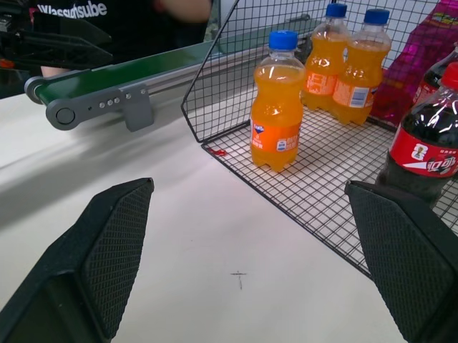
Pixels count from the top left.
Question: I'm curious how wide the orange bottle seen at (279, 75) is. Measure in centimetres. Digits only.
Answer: 5.0

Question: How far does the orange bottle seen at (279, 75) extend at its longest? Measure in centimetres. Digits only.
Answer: 15.7

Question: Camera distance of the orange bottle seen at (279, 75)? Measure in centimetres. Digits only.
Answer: 29.5

